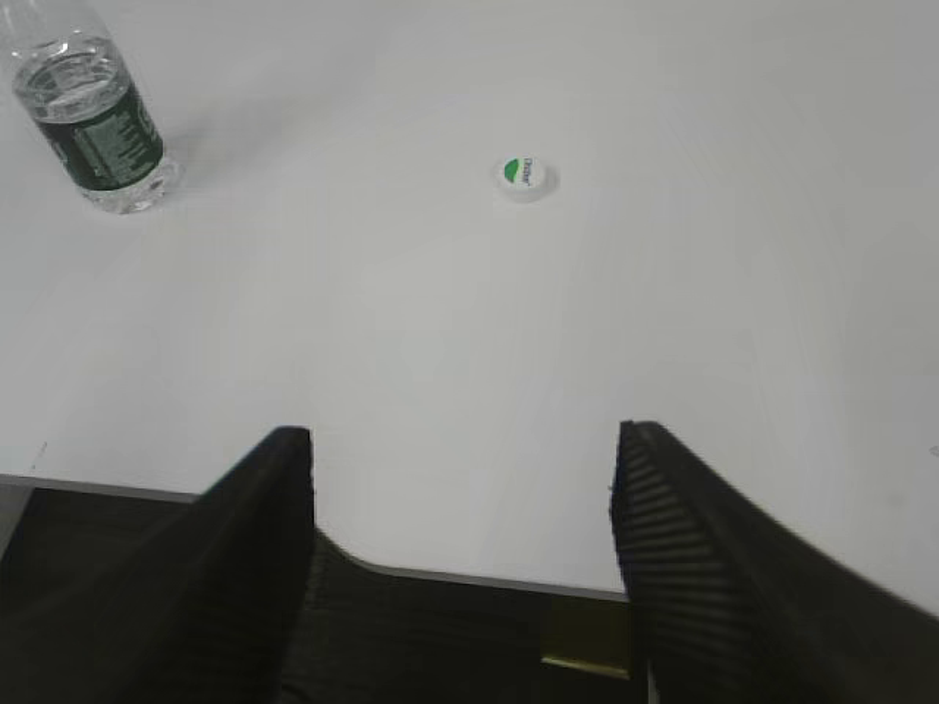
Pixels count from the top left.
Based on the photo, is the white cap @ (523,176) narrow enough to grip with fingers that open to 5cm? Write 1 for yes and 0 for no.
=> 1
Toward the bottle: must the white cap @ (523,176) shift left or right in the frame?
=> left
